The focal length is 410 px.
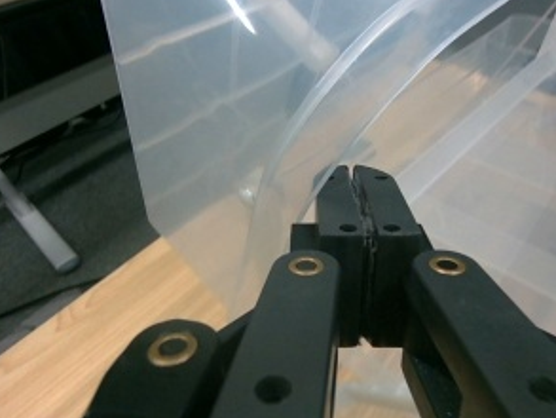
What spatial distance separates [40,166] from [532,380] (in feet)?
6.60

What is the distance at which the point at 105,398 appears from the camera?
0.176ft

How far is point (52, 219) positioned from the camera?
1.53 metres

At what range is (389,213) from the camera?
91 millimetres

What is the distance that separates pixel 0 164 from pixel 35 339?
172.8cm

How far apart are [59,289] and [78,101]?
67.9 centimetres

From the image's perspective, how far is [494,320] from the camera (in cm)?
5.8

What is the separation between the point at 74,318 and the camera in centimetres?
38.5

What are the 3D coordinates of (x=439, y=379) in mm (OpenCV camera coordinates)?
(29, 31, 71)

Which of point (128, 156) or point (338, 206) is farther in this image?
point (128, 156)

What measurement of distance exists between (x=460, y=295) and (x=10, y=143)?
166.3 cm

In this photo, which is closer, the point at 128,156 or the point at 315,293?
the point at 315,293

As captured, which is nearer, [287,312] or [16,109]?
[287,312]

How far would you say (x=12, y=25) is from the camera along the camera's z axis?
869 millimetres

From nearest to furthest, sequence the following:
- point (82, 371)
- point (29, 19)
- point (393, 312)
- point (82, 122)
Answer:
point (393, 312)
point (82, 371)
point (29, 19)
point (82, 122)

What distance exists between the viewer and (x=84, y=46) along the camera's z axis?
5.869 feet

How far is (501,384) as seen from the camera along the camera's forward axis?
0.05 meters

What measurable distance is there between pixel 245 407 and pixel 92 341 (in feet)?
1.19

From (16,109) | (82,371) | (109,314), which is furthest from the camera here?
(16,109)

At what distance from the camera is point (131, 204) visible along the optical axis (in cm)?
153.1

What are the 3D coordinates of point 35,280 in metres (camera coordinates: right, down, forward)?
(-0.733, 0.217, 1.330)

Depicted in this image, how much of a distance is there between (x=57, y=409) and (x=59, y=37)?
1.75m

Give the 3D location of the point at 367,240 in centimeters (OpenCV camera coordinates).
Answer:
(1.9, 0.7, 8.7)
